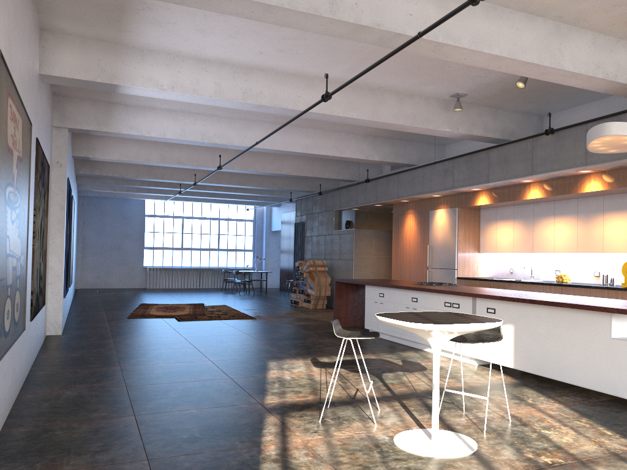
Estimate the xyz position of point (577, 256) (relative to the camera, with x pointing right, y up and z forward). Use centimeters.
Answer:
(407, -16, 916)

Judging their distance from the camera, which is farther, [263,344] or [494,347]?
[263,344]

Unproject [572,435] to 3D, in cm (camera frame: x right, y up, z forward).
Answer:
(188, -151, 433)

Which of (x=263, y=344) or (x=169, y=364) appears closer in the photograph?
(x=169, y=364)

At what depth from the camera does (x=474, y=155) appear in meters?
9.70

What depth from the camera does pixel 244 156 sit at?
1327 centimetres

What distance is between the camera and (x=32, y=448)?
12.5ft

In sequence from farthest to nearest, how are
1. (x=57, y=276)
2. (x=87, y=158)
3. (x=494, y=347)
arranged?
1. (x=87, y=158)
2. (x=57, y=276)
3. (x=494, y=347)

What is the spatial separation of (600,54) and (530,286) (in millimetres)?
4100

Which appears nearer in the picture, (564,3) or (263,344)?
(564,3)

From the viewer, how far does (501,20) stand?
5.51 meters

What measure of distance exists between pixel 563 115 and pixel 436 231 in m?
3.41

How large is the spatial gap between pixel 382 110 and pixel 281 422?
209 inches

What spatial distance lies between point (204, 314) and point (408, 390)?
24.9 feet

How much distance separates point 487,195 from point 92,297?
12570mm

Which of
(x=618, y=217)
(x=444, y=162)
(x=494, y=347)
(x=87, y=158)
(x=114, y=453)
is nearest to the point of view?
(x=114, y=453)

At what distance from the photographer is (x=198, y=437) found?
4.09 metres

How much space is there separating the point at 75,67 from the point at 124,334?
460 cm

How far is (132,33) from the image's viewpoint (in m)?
6.36

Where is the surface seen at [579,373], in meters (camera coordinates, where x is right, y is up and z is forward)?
(2.50, -1.31, 5.58)

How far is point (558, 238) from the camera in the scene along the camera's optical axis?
9249mm

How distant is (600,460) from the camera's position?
379 cm

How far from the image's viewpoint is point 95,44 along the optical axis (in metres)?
6.60
